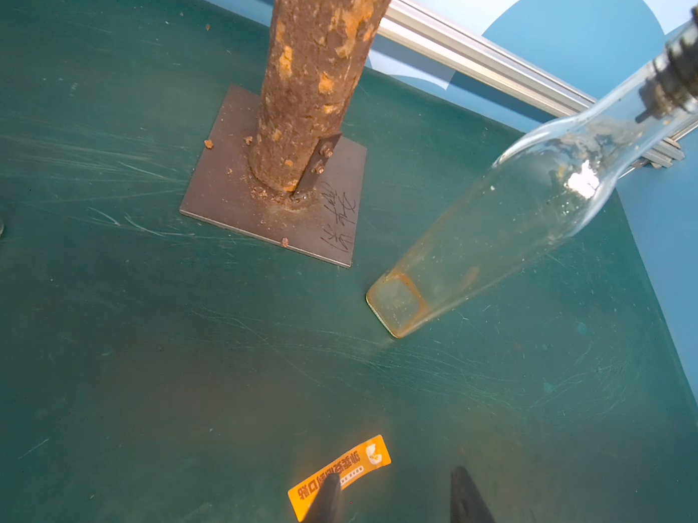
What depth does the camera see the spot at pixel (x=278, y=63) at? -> 21.5 centimeters
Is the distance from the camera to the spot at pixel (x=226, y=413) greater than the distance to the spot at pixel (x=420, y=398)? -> No
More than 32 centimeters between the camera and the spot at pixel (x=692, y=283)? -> Yes
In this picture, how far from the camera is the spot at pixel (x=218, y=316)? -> 26.0 centimeters
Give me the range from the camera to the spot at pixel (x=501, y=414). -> 30.6 centimeters
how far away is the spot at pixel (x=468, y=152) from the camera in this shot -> 44.2 centimeters
